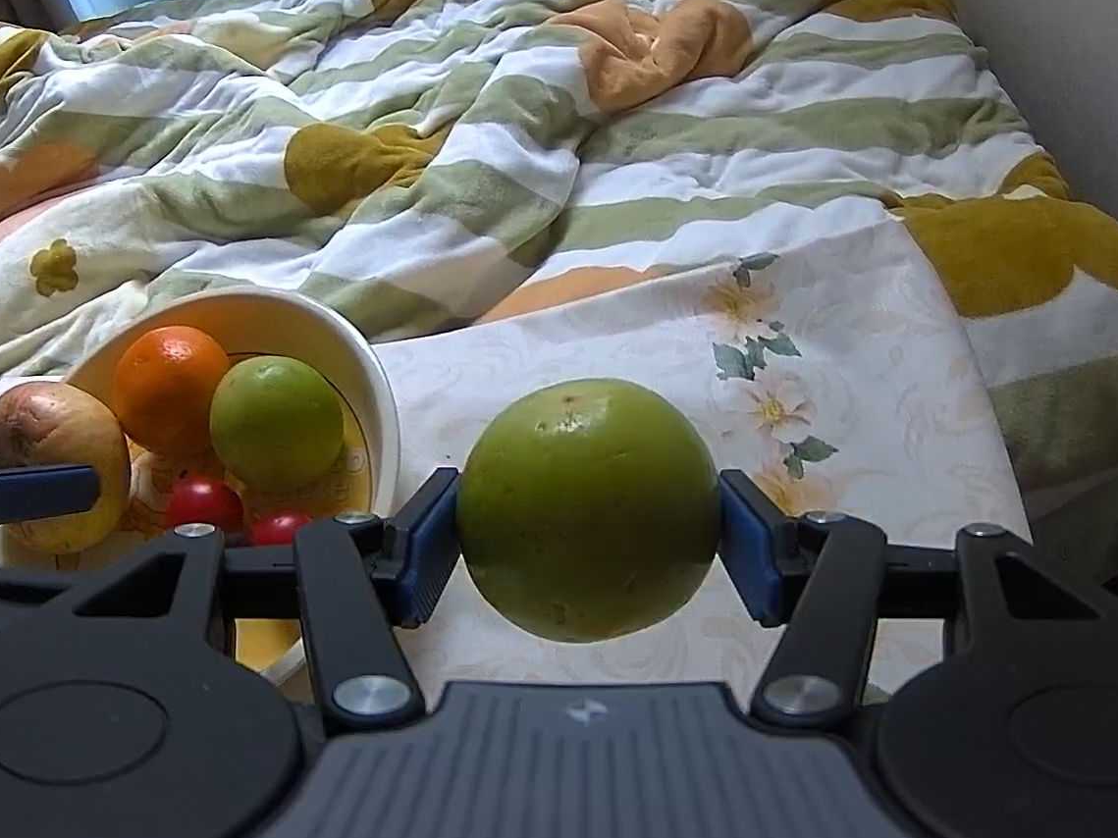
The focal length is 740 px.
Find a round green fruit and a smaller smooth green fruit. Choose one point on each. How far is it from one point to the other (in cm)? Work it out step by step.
Round green fruit: at (587, 514), depth ≈ 11.2 cm
Smaller smooth green fruit: at (277, 426), depth ≈ 24.6 cm
Difference across the image ≈ 11.2 cm
Depth difference = 24.6 − 11.2 = 13.4 cm
Total distance = √(difference across the image² + depth difference²) = √(11.2² + 13.4²) = 17.5 cm
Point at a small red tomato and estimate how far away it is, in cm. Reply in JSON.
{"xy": [211, 501], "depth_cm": 23.9}
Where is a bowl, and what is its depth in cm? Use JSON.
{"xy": [249, 320], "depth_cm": 30.4}
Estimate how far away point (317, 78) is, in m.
0.860
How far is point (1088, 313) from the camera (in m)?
0.387
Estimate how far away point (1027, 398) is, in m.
0.391
